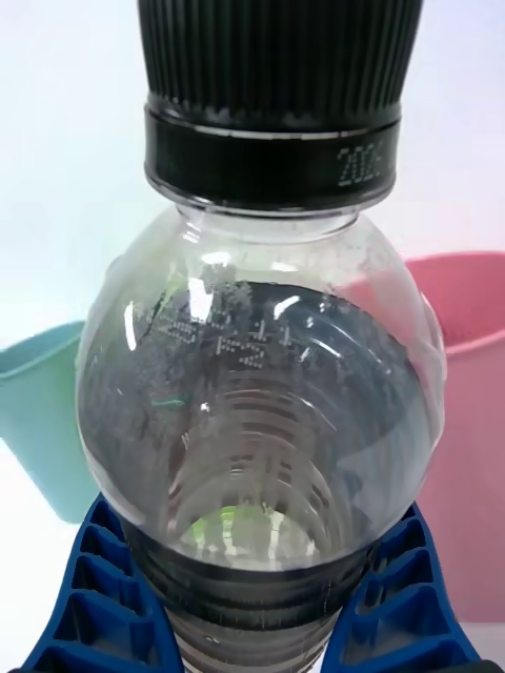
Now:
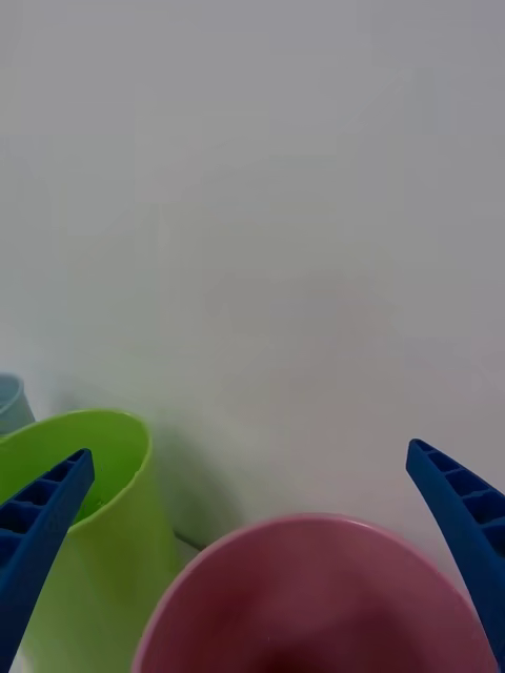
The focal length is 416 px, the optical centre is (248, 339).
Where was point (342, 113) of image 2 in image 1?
out of view
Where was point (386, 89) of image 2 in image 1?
out of view
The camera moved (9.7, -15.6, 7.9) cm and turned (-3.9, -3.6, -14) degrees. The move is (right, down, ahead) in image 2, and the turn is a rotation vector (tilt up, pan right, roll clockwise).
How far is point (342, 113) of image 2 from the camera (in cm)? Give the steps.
In image 1: out of view, so can't triangulate
Depth ≈ 22.3 cm
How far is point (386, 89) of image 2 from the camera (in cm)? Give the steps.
In image 1: out of view, so can't triangulate
Depth ≈ 20.9 cm
